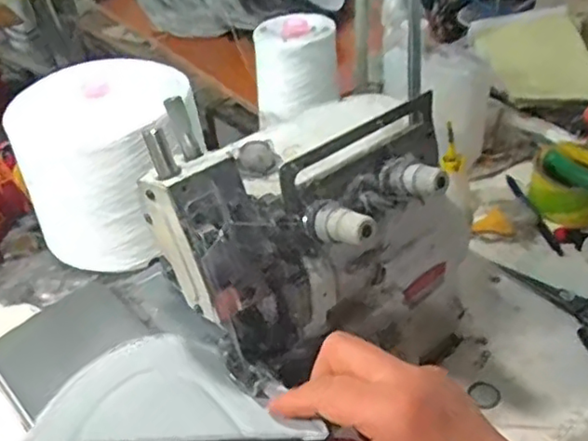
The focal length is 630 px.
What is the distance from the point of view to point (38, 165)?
1.884ft

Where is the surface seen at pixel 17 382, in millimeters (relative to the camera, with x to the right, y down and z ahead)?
(-183, 107, 423)

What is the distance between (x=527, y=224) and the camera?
63.4 centimetres

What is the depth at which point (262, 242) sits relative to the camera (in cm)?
36.5

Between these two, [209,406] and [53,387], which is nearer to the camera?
[209,406]

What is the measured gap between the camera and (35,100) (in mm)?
575

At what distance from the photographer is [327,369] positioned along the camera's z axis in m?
0.350

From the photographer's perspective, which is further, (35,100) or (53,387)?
(35,100)

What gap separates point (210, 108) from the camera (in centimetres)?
115.7

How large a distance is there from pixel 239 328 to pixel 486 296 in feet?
0.923

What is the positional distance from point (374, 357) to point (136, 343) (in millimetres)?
160

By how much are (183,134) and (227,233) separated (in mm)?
65

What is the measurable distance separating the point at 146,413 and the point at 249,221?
0.432 ft

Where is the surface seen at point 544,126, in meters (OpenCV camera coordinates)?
(0.283, -0.106, 0.703)

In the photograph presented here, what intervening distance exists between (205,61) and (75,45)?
432mm

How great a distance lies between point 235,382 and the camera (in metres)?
0.386

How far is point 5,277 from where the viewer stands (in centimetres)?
63.4

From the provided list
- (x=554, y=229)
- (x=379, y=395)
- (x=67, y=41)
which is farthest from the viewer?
(x=67, y=41)

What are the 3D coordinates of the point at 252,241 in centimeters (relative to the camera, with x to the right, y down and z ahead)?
(-2.4, 1.2, 36.3)

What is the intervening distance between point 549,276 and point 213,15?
0.947 metres

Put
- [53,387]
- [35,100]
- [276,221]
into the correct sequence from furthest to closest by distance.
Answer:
[35,100] > [53,387] > [276,221]

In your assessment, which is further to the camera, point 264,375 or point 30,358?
point 30,358

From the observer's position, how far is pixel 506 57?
0.821 metres
